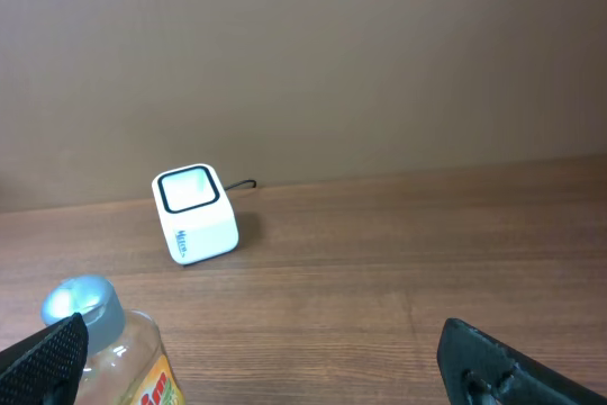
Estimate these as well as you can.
Annotating this image, I draw a line starting at the bottle at (127, 376) and ending at the gripper. Does it head right or left?
right
Scanning the photo bottom row first and moving up, which gets encountered earlier, the silver cap at (84, 296) or the bottle at (127, 376)?
the bottle
